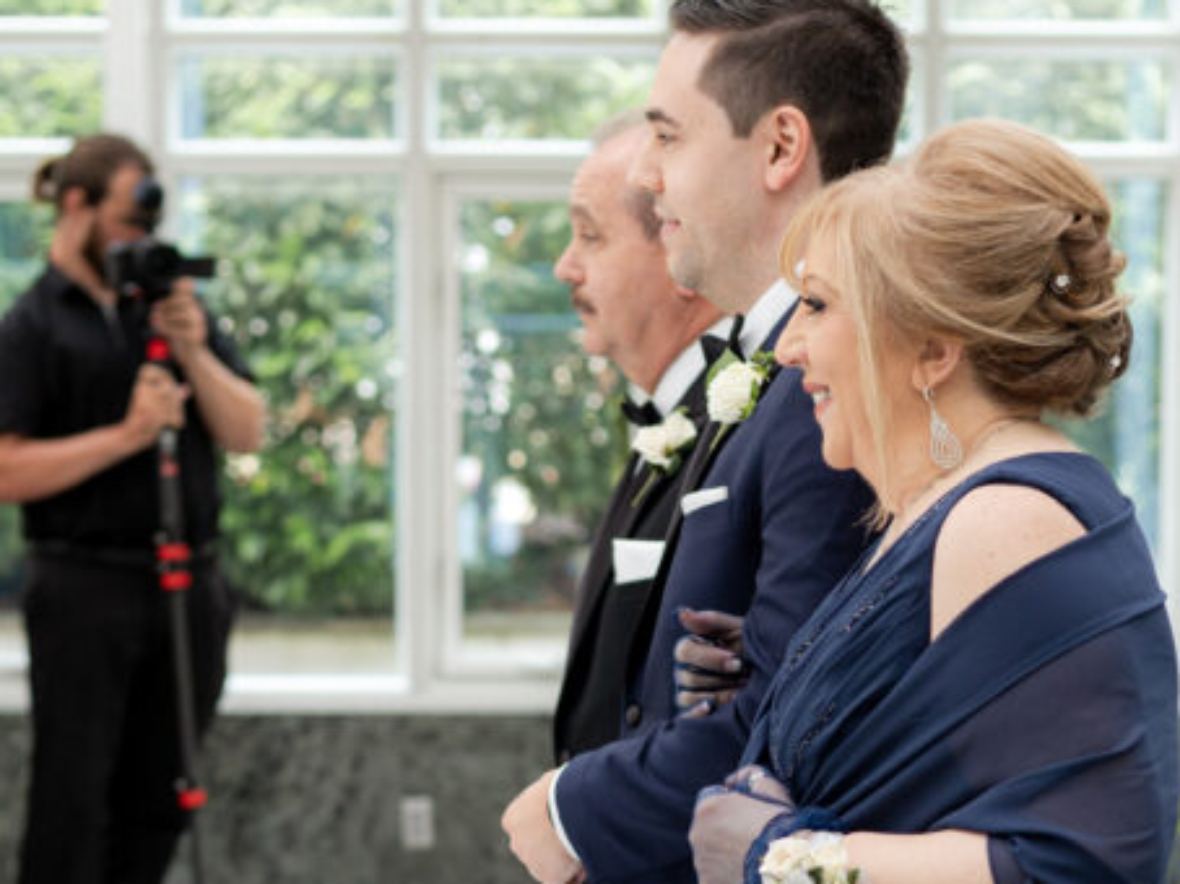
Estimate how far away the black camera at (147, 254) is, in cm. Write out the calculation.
Edges: (138, 180), (212, 279)
True size ≈ 25.5 cm
Size in the image = √((212 − 138)² + (279 − 180)²) = 124 px
Focal length ≈ 3020 px
Depth = focal length × true size ÷ size in the image = 3020 × 25.5 ÷ 124 = 621.0 cm
